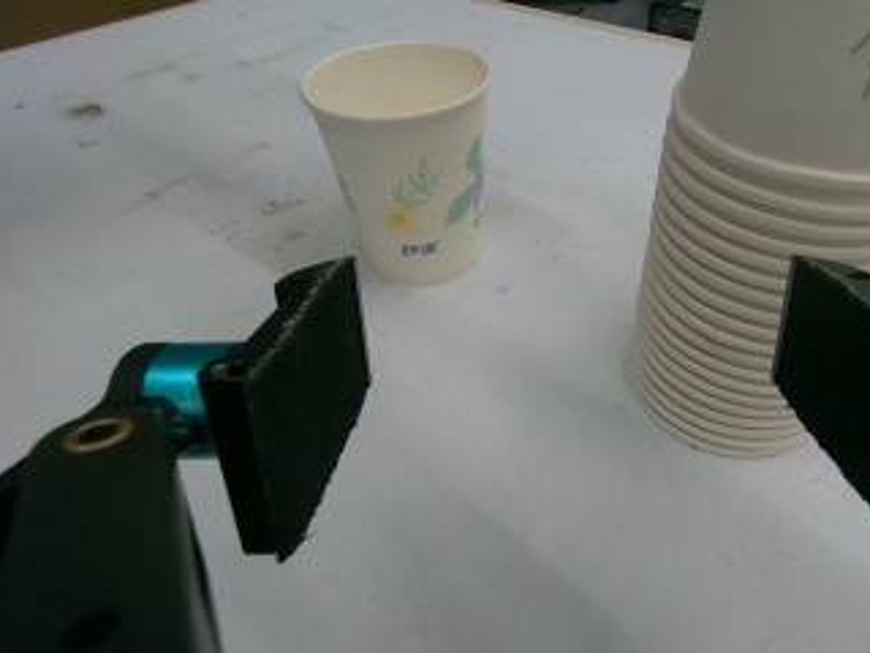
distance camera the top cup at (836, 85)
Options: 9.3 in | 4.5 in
4.5 in
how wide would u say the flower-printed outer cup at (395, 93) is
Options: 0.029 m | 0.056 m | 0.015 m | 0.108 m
0.056 m
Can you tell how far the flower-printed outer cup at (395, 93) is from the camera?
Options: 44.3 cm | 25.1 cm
25.1 cm
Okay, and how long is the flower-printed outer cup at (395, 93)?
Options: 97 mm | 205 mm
97 mm
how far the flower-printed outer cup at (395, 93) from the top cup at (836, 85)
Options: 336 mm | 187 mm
187 mm
